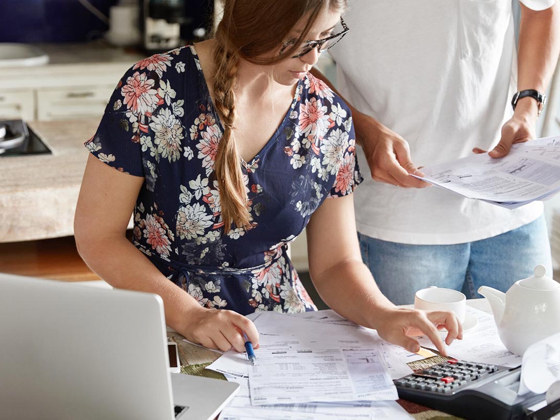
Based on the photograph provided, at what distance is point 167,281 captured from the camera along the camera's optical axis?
128cm

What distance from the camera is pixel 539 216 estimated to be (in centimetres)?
162

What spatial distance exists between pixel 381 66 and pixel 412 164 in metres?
0.24

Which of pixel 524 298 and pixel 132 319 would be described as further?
pixel 524 298

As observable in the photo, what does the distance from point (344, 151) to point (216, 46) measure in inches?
12.7

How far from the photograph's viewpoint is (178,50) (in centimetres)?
134

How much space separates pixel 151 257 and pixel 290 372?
1.52 ft

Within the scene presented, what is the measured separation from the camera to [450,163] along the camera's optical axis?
4.86 feet

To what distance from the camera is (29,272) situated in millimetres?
1992

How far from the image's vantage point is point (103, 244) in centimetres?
131

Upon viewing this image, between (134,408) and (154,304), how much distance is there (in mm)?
143

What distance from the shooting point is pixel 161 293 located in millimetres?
1252

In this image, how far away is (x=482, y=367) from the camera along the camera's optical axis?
3.51 ft

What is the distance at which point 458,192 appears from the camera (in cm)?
130

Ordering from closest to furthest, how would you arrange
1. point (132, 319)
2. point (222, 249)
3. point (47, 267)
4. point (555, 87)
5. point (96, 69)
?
point (132, 319) < point (222, 249) < point (47, 267) < point (555, 87) < point (96, 69)

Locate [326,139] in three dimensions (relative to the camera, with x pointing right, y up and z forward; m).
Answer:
(0.09, 0.14, 1.42)

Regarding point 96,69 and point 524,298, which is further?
point 96,69

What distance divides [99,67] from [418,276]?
7.98 ft

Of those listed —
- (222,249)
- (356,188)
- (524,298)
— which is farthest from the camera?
(356,188)

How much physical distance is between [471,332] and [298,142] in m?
0.46

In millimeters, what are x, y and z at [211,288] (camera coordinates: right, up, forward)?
(-131, -150, 1410)

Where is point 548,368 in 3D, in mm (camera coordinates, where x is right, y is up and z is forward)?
(365, -215, 1004)

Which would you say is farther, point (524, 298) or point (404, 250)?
point (404, 250)
